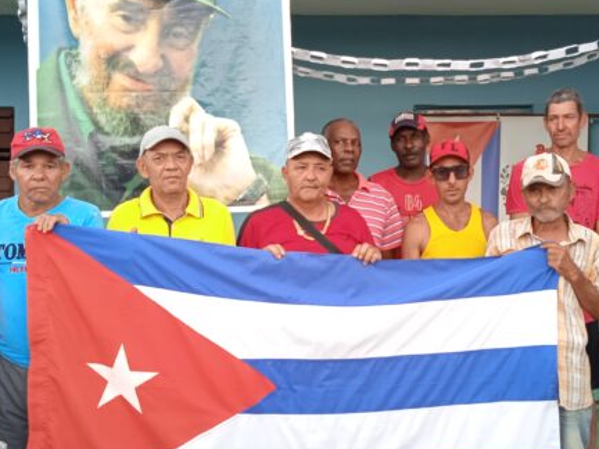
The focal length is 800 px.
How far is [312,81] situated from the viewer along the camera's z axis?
269 inches

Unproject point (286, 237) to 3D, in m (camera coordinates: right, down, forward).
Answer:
(-0.06, 0.06, 3.47)

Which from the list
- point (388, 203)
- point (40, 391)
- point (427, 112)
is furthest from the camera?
point (427, 112)

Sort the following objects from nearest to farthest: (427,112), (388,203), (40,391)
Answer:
(40,391), (388,203), (427,112)

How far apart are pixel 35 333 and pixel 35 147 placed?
75cm

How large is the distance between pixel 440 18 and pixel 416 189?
2868 mm

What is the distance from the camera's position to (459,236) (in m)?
3.63

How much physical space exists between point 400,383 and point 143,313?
1.10 m

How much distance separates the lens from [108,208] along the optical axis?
4.27 m

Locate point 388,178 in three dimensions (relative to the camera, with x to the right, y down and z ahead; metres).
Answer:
(0.51, -0.26, 4.53)

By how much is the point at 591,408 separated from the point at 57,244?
7.72ft

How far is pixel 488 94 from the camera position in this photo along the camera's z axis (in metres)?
6.71

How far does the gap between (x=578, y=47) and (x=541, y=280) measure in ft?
6.54

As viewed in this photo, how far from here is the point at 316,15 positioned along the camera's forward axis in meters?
6.78

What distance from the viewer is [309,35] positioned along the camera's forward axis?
6822 mm

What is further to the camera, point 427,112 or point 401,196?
point 427,112

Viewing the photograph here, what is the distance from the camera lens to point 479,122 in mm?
6675

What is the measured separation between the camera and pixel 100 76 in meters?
4.20

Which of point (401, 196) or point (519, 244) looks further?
point (401, 196)

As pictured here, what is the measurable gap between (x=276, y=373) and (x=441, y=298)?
0.76m

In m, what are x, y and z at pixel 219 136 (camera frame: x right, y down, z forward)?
(-0.42, -0.46, 4.23)

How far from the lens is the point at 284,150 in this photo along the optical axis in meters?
4.19

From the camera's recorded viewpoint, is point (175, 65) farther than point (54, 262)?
Yes
